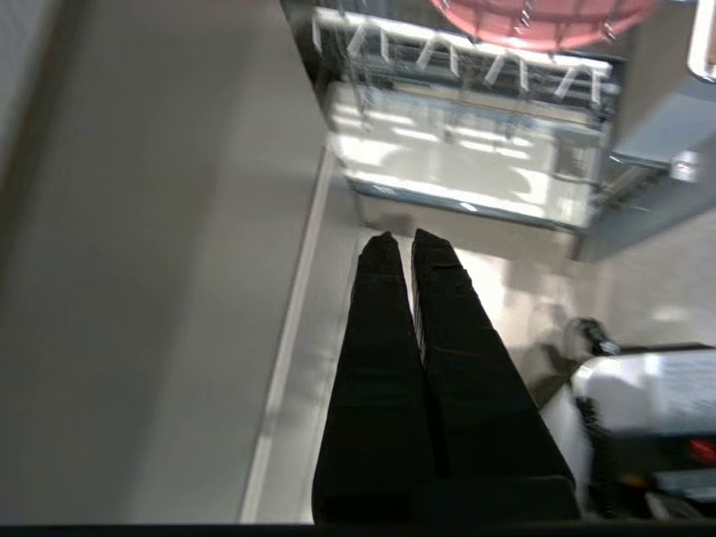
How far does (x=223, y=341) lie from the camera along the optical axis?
0.983ft

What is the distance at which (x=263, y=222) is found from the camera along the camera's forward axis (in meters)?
0.35

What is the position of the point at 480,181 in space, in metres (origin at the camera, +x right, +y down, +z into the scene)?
(0.182, -0.129, 0.724)

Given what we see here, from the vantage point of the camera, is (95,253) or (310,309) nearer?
(95,253)

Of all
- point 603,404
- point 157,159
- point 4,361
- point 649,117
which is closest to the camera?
point 4,361

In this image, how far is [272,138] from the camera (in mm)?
343

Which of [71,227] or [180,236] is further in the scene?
[180,236]

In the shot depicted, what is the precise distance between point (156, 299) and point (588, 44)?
16.49 inches

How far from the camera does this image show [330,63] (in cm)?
52.7

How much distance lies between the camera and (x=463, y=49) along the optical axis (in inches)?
18.01

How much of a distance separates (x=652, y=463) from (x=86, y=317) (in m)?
0.63

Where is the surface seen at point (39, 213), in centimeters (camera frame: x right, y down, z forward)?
(-9.3, -1.6, 14.1)

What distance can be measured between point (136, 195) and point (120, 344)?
5.9 cm

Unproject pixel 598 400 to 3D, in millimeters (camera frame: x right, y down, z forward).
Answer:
(299, 165, 599)

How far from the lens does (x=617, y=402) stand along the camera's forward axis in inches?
23.48

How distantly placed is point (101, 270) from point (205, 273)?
8.9 cm

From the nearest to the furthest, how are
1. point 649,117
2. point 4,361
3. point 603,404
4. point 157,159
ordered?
point 4,361, point 157,159, point 649,117, point 603,404

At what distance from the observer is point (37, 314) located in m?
0.14

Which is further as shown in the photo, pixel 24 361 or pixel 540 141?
pixel 540 141

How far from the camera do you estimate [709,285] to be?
2.552 ft

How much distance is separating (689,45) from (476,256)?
1.693ft

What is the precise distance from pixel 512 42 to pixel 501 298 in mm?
470

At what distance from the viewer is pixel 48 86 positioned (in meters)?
0.14
